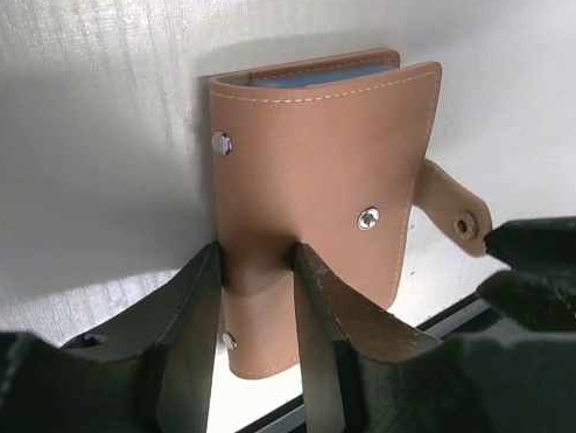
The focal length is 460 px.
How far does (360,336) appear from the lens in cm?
7.7

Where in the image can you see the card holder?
[328,169]

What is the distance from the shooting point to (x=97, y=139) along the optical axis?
115mm

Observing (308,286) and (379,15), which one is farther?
(379,15)

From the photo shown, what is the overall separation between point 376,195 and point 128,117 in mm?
85

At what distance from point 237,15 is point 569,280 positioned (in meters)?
0.110

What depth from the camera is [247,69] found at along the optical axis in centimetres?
13.1

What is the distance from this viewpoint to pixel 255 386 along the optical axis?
0.201 metres

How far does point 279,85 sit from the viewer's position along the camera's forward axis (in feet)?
0.440

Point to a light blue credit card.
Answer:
[325, 75]

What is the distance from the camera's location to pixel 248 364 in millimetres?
163

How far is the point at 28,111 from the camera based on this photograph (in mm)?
103

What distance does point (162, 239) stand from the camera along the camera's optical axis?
140 millimetres

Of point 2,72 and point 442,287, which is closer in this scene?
point 2,72

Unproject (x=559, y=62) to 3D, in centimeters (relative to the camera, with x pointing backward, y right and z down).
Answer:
(-22.1, 12.9, -7.3)

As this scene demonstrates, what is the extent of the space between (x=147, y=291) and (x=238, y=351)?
0.130 feet

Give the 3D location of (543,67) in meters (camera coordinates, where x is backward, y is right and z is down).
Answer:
(-0.215, 0.119, -0.069)

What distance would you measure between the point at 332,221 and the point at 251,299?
0.037 metres
